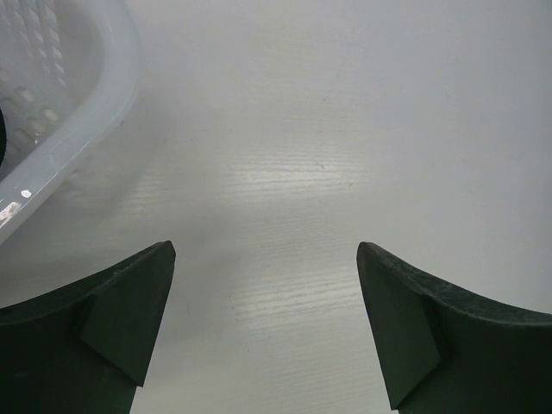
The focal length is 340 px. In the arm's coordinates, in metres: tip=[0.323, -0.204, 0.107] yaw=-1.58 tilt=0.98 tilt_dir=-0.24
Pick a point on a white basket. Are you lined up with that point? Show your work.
White basket: at (70, 52)
Spot straight below the gripper: (226, 241)
Error right in the picture ≈ -0.084 m
Error up in the picture ≈ 0.089 m
Picture right, in the arm's axes = (cos(yaw), sin(yaw)) = (cos(-1.58), sin(-1.58)) = (-0.009, -1.000)
Picture up, in the arm's axes = (-sin(yaw), cos(yaw)) = (1.000, -0.009)
Move = error right · picture right + error up · picture up = -0.084 · (-0.009, -1.000) + 0.089 · (1.000, -0.009) = (0.090, 0.083) m
New position = tip + move = (0.323, -0.204) + (0.090, 0.083) = (0.413, -0.121) m
Distance to move = √(0.090² + 0.083²) = 0.122 m
Lined up (within 0.02 m)? 0.122 ≥ 0.02, so no
